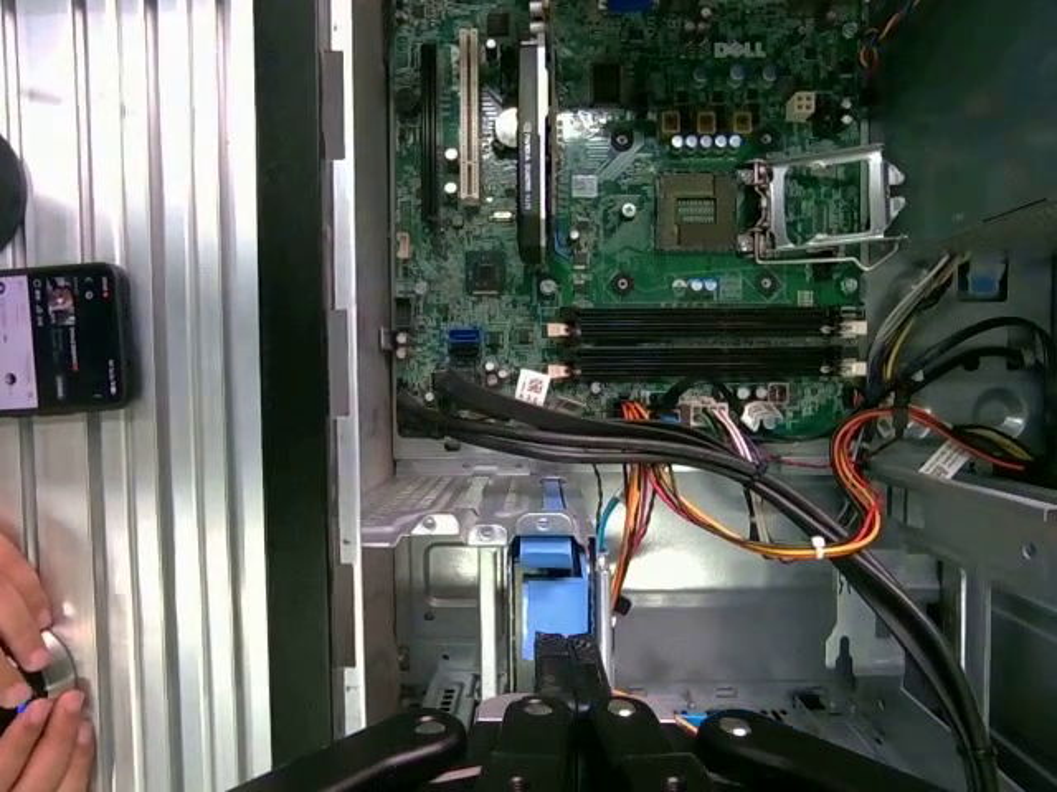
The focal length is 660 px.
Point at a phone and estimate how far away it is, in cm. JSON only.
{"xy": [63, 314], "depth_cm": 35.0}
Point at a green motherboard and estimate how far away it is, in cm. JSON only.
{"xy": [606, 223], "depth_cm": 34.0}
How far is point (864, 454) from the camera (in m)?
0.325
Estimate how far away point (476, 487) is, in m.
0.302
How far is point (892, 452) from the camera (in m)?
0.321
